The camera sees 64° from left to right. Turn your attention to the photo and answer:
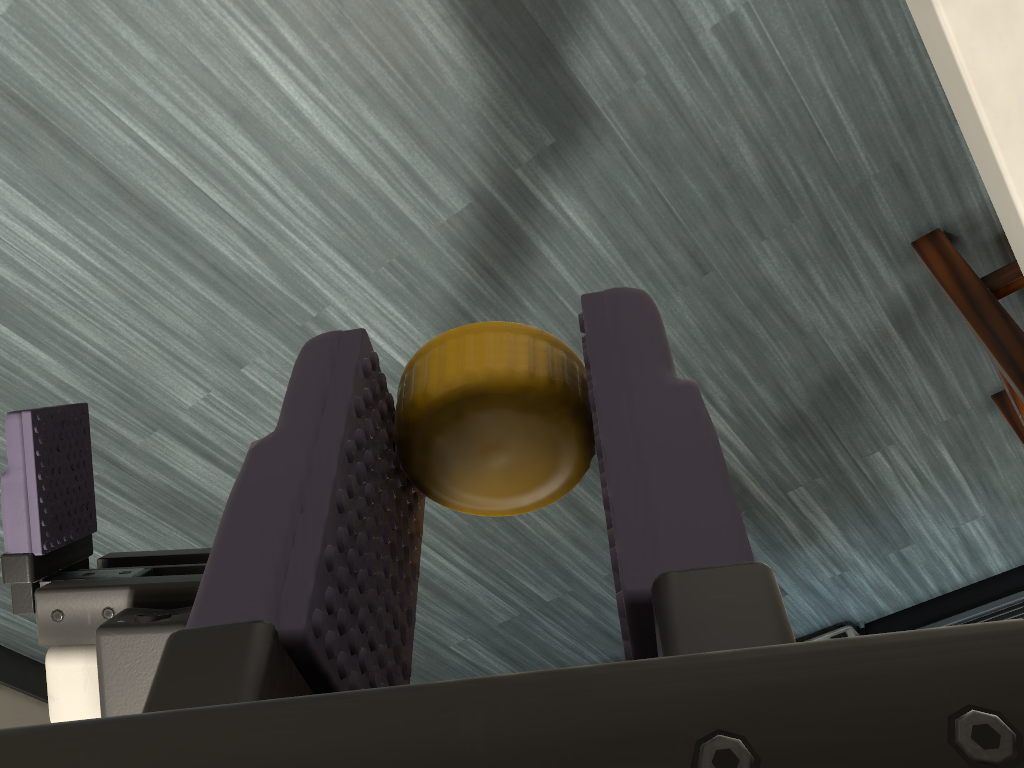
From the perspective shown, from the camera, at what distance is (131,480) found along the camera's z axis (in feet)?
5.20

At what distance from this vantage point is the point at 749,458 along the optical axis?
1.58 meters

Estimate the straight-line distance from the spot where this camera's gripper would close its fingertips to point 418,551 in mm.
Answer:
28

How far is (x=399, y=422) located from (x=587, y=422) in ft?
0.09

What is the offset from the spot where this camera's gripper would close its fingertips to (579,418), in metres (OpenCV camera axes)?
(0.013, 0.002, -0.013)

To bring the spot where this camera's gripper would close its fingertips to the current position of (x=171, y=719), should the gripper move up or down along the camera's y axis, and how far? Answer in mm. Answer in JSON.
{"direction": "down", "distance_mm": 25}

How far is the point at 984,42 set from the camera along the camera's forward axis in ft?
1.11

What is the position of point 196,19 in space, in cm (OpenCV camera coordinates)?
(-39.9, -46.1, 102.8)

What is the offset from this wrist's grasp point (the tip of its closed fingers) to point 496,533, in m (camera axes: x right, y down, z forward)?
(-0.030, 0.312, 1.583)

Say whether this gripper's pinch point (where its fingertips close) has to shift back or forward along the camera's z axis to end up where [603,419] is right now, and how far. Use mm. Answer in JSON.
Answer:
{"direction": "back", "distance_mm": 35}

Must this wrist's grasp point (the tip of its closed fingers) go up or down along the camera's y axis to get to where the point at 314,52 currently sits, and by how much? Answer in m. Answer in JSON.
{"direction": "up", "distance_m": 0.434}

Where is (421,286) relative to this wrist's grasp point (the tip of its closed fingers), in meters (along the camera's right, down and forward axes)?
(-0.142, -0.159, 1.169)

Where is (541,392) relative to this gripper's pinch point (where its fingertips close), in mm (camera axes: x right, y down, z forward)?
(7, -2, -16)

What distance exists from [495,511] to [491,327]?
31 millimetres

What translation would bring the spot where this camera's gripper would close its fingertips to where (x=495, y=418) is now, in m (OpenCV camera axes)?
(0.000, 0.002, -0.013)

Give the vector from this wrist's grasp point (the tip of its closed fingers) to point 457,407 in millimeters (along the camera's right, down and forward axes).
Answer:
(-5, 0, -15)

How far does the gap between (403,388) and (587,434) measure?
0.03 m

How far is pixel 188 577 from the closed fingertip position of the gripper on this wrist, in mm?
202

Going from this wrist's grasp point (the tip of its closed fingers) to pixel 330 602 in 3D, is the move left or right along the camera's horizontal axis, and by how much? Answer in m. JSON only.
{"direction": "left", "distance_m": 0.017}

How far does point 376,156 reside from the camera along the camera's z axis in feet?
3.79
